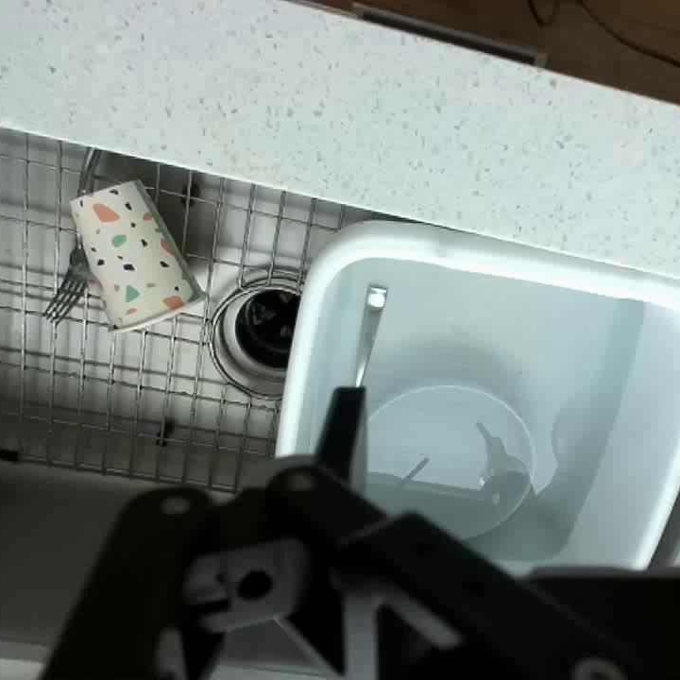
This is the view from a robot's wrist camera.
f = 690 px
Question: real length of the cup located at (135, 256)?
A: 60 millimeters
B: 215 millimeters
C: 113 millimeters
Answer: C

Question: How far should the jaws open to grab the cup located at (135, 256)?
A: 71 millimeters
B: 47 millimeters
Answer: A

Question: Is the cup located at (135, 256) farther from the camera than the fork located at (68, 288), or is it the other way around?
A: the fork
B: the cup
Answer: A

